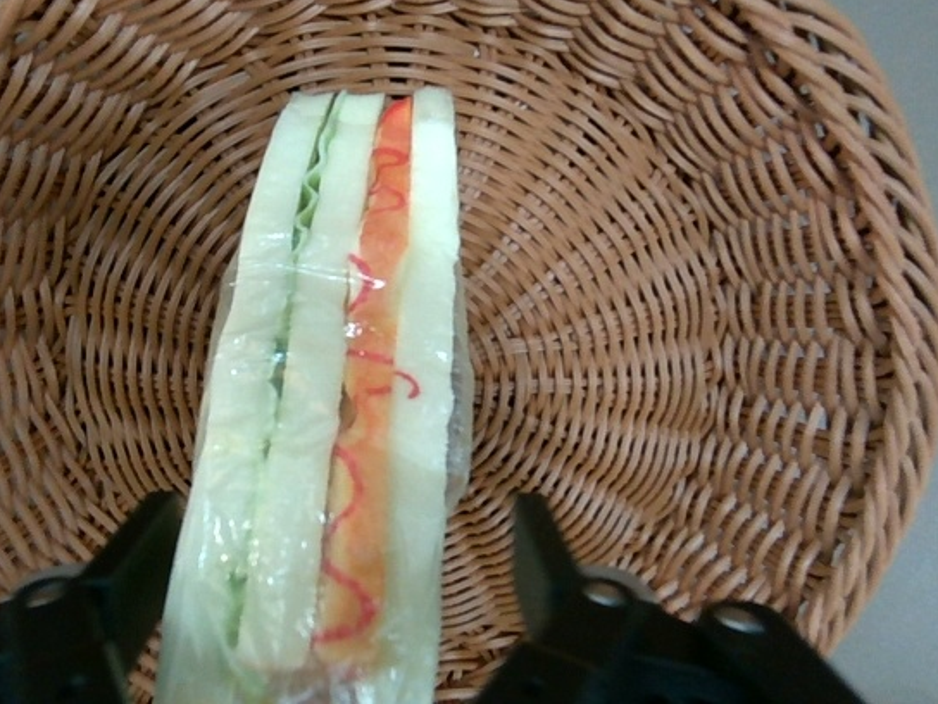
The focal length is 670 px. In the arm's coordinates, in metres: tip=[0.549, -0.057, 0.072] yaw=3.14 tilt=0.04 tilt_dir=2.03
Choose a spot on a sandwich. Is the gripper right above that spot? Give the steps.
Sandwich: pixel (345, 377)
Spot straight below the gripper: (351, 513)
Offset right in the image ~ 0.001 m
Offset up in the image ~ 0.042 m
Image right, in the arm's axes = (cos(yaw), sin(yaw)) = (cos(3.14), sin(3.14)) = (-1.000, 0.002)
Image up, in the arm's axes = (-sin(yaw), cos(yaw)) = (-0.002, -1.000)
Move = offset right * image right + offset up * image up = 0.001 * (-1.000, 0.002) + 0.042 * (-0.002, -1.000) = (-0.001, -0.042) m
Goal = tip + move = (0.549, -0.057) + (-0.001, -0.042) = (0.548, -0.099) m
Distance to move = sqrt((-0.001)**2 + (-0.042)**2) = 0.042 m
Lined up (within 0.02 m)? 0.042 >= 0.02, so no
